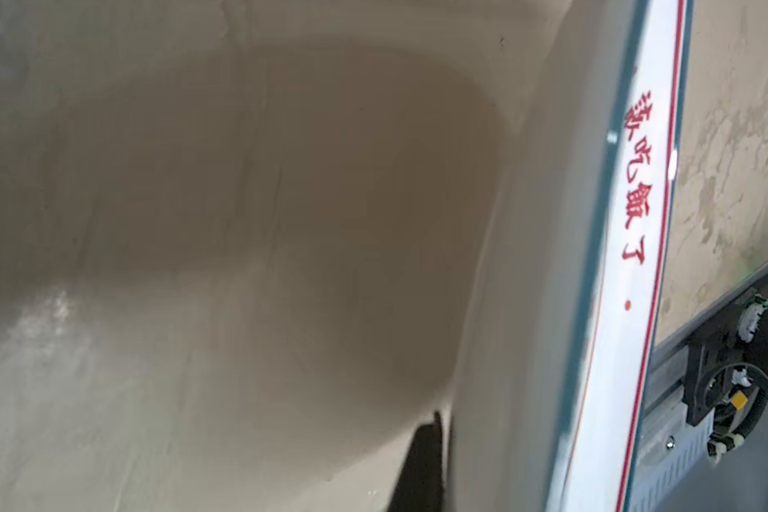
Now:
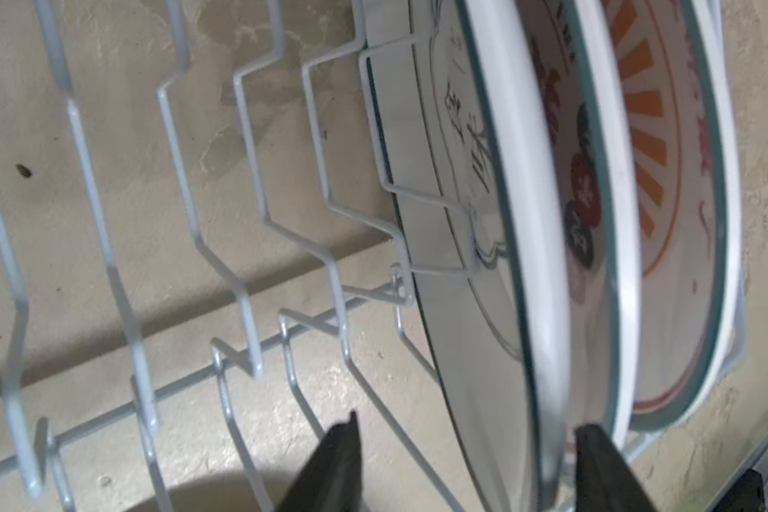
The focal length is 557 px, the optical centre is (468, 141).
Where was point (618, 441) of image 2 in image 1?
moved
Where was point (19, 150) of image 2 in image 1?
out of view
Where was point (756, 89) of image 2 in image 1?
out of view
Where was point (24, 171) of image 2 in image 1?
out of view
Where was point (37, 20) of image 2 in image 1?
out of view
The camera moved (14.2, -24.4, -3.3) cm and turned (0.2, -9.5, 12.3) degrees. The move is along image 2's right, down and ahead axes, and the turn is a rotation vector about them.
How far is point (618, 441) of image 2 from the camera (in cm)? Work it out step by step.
In image 1: it moved, so can't triangulate
Depth ≈ 10.5 cm
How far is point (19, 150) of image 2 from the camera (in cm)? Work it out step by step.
In image 1: out of view, so can't triangulate
Depth ≈ 18.7 cm
